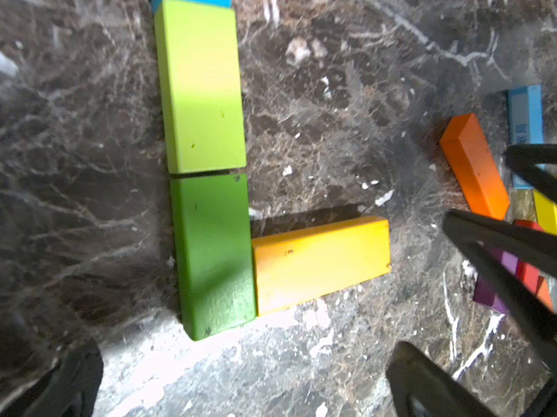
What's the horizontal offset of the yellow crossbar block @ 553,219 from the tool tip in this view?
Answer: About 12.5 inches right.
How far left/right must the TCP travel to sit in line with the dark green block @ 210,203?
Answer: 0.5 inches left, approximately.
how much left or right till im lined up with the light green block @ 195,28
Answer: For the light green block @ 195,28: 0.7 inches left.
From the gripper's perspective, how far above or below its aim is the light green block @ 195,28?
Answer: Offset is 3.5 inches up.
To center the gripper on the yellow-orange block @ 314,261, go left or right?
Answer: Right, no doubt.
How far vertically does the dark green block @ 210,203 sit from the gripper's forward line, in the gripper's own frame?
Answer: Just 1.2 inches up.
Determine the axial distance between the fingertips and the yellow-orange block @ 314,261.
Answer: 2.0 inches in the pointing direction.
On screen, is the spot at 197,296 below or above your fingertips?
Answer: The spot at 197,296 appears above the fingertips in the shot.
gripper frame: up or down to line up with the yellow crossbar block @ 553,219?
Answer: In the tool frame, the vertical direction toward the yellow crossbar block @ 553,219 is down.
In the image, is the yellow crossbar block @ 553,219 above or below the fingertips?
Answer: In the image, the yellow crossbar block @ 553,219 is above the fingertips.
